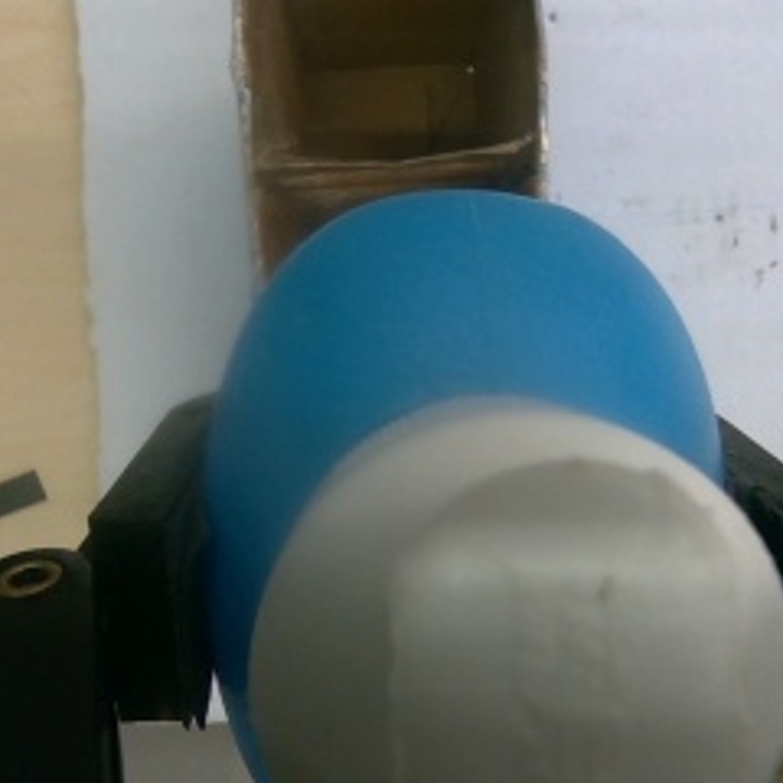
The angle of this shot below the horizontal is 84°.
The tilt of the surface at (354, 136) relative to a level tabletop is 3°.
